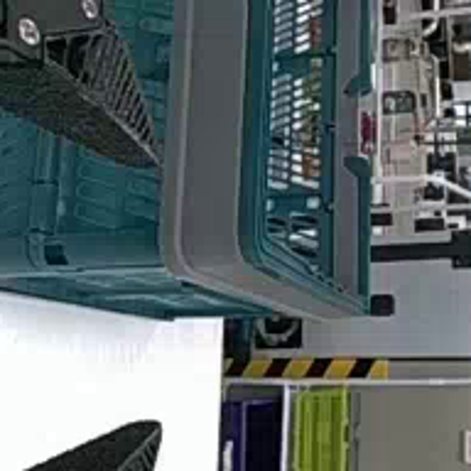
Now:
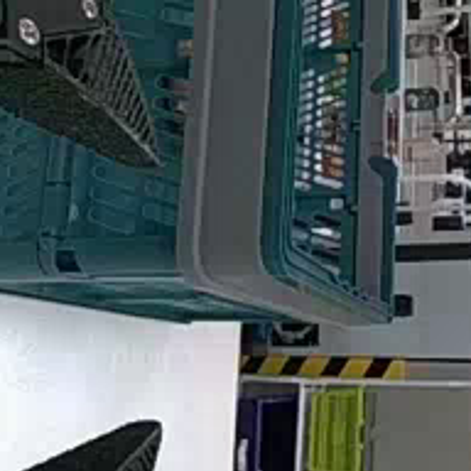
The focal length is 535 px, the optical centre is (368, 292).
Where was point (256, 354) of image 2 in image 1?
[240, 356]
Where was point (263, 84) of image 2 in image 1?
[238, 87]
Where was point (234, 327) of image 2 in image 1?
[216, 323]
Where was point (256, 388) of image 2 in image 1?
[240, 391]
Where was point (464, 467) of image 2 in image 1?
[448, 464]
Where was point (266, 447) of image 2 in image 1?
[251, 448]
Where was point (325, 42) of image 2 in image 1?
[301, 47]
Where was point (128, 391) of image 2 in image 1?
[114, 386]
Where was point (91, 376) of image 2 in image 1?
[78, 371]
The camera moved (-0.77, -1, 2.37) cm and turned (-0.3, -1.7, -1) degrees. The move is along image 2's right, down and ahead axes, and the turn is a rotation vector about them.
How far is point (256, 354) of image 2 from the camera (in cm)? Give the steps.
In image 1: (240, 356)
Lens distortion: small
With the camera's turn undone = (240, 356) rotated by (0.3, 1.7, 1) degrees = (256, 351)
Disparity in y = 351 - 354 = -3 px, too small to triangulate
Estimated depth ~ 237.4 cm
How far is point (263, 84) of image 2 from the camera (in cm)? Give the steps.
In image 1: (238, 87)
Lens distortion: small
With the camera's turn undone = (238, 87) rotated by (0.3, 1.7, 1) degrees = (258, 83)
Disparity in x = 258 - 263 = -5 px, too small to triangulate
Estimated depth ~ 27.9 cm
